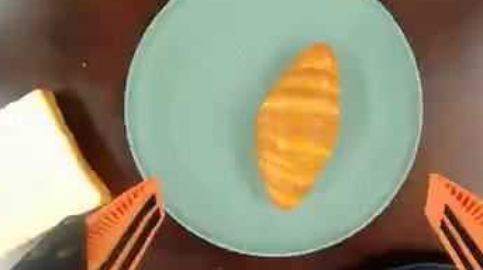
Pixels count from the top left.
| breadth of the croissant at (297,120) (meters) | 0.066 |
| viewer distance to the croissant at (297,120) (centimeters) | 26.1 |
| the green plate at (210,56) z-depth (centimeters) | 29.8 |
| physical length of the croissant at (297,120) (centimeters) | 12.3 |
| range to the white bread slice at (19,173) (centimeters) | 28.9 |
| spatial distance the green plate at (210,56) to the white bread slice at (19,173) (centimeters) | 19.5 |
